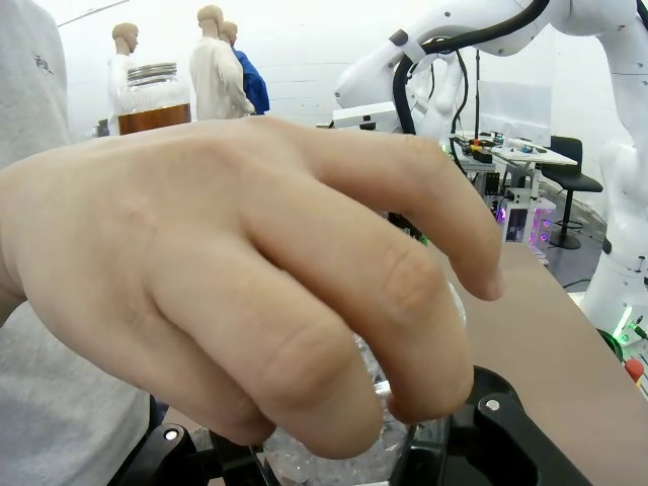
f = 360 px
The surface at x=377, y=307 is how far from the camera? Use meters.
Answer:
It's roughly 0.072 m from the lens.
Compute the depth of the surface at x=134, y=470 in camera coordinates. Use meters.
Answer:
0.077 m from the camera.
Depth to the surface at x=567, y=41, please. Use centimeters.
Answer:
It's about 269.3 cm away.
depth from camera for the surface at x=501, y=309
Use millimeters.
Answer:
It's 534 mm away.
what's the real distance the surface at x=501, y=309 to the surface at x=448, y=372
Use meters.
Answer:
Roughly 0.520 m in a straight line.
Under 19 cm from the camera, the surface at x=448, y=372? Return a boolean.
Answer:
true
